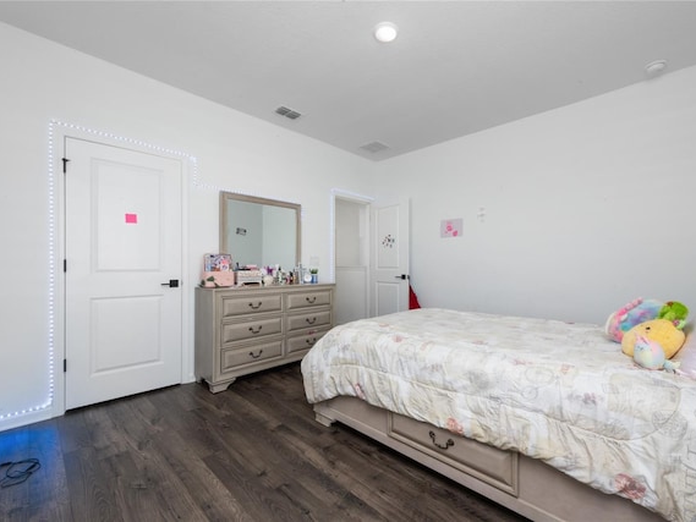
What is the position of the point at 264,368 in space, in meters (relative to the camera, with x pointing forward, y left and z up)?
(3.10, 0.81, -1.06)

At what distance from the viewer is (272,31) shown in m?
2.16

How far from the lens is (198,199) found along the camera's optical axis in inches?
120

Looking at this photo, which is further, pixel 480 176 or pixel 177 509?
pixel 480 176

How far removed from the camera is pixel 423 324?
216 centimetres

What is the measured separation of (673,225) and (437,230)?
2163 millimetres

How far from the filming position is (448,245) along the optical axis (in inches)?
153

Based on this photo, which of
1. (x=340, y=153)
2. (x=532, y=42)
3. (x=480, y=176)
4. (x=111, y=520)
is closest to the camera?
(x=111, y=520)

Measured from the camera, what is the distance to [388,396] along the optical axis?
5.66ft

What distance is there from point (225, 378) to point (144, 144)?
2.14 metres

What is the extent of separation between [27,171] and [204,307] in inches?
60.0

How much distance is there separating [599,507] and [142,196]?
3.48 metres

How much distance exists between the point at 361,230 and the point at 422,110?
2.31 metres

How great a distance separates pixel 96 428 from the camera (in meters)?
2.18

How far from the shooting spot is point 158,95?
9.25 ft

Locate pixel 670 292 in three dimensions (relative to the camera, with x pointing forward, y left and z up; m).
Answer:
(2.46, -2.67, -0.26)

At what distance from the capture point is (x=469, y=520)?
135cm

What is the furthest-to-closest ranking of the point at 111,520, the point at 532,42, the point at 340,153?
the point at 340,153, the point at 532,42, the point at 111,520

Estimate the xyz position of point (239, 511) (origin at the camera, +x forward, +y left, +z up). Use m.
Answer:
(1.44, 0.49, -1.15)

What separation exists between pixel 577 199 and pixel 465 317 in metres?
1.69

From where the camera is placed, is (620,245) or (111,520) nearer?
(111,520)

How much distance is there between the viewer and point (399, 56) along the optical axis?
2.35 metres

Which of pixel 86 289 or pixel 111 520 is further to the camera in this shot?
pixel 86 289
